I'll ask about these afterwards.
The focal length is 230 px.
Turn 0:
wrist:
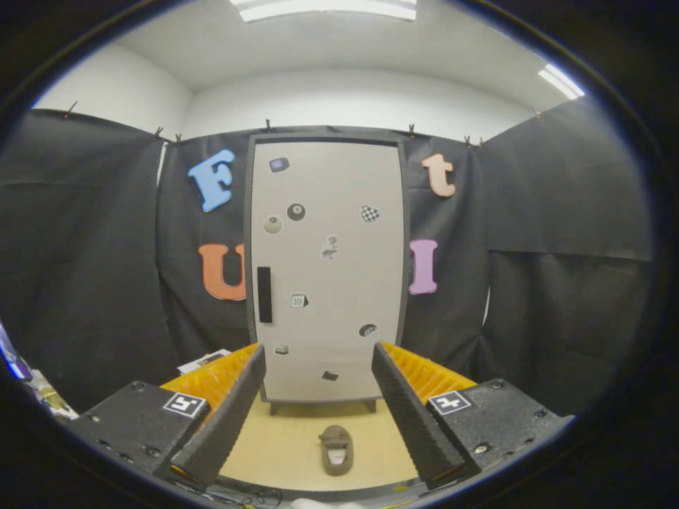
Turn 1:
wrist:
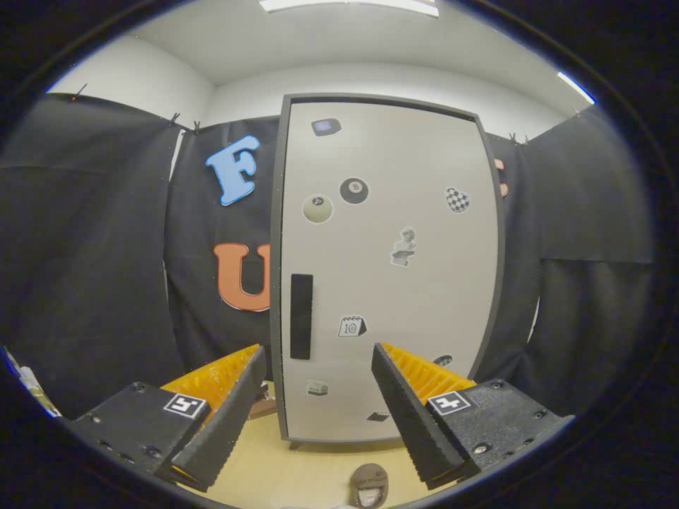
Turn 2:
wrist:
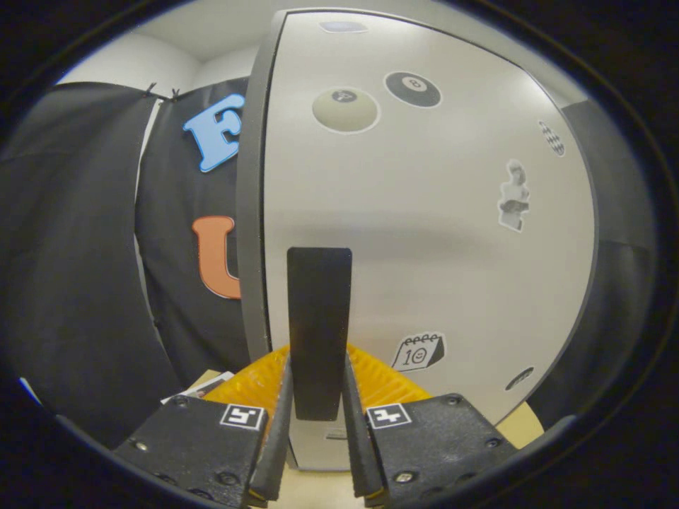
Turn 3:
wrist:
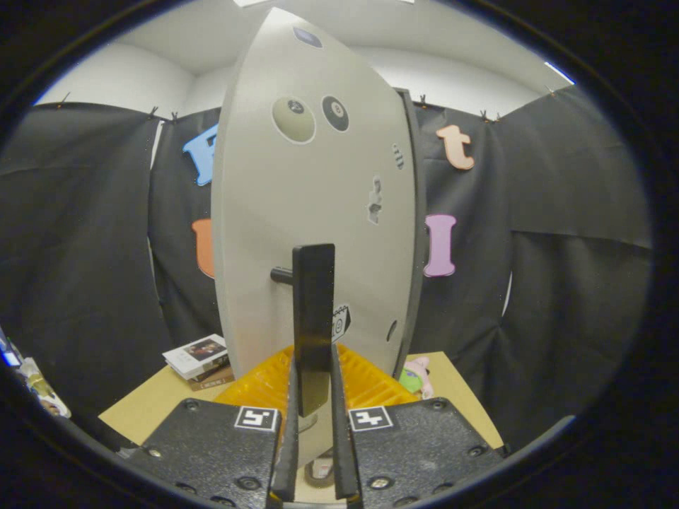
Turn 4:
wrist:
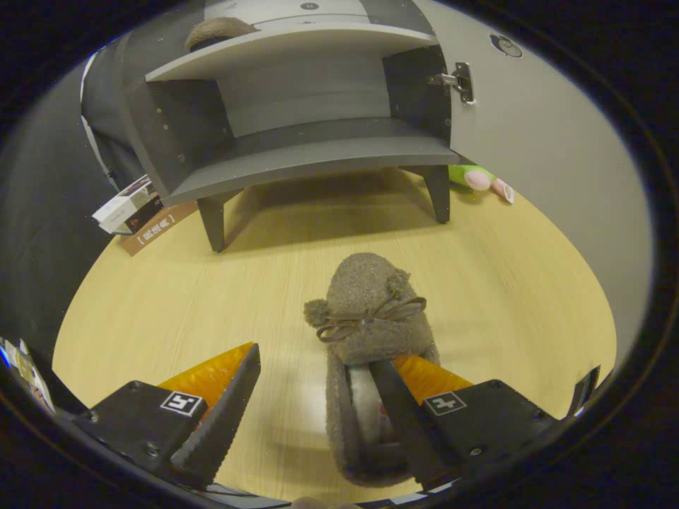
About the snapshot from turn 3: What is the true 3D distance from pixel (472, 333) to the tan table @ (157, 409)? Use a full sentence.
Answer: A straight line from pixel (472, 333) to the tan table @ (157, 409) would be 58.0 inches long.
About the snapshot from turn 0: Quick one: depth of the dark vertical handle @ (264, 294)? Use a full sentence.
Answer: The distance between the camera and the dark vertical handle @ (264, 294) comes out to 20.0 inches.
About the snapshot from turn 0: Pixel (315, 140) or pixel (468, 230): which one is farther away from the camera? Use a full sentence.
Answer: Out of pixel (315, 140) and pixel (468, 230), the one further from the camera is pixel (468, 230).
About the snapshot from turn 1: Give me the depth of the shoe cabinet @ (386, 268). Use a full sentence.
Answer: The shoe cabinet @ (386, 268) lies at roughly 13.3 inches from the camera.
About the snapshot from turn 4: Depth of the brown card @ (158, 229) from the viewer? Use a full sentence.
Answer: The z-distance from the camera to the brown card @ (158, 229) is 15.3 inches.
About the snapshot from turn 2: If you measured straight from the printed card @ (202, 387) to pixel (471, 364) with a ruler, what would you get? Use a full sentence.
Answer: As the crow flies, the printed card @ (202, 387) to pixel (471, 364) is 26.7 inches.
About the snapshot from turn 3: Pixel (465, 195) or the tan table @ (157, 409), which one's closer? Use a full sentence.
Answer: In the depth comparison of the tan table @ (157, 409) and pixel (465, 195), the closer one is the tan table @ (157, 409).
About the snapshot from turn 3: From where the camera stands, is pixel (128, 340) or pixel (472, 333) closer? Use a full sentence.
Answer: Of pixel (128, 340) and pixel (472, 333), the camera is closer to pixel (128, 340).
